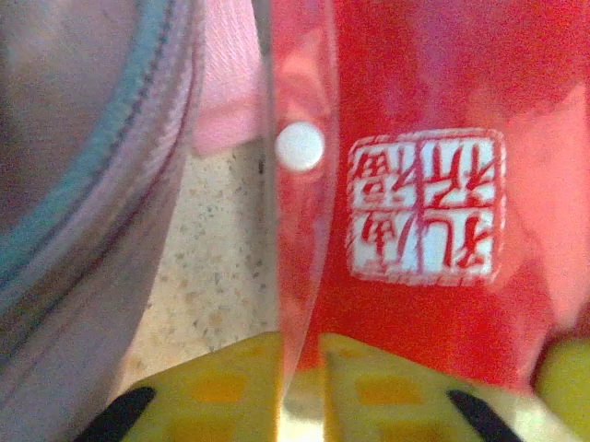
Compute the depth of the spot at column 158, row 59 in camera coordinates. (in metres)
0.10 m from the camera.
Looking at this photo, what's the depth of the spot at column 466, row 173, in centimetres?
Estimated at 9 cm.
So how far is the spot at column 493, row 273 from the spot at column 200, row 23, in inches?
Close to 4 in.
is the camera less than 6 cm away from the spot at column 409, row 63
No.
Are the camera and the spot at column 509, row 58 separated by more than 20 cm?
No.
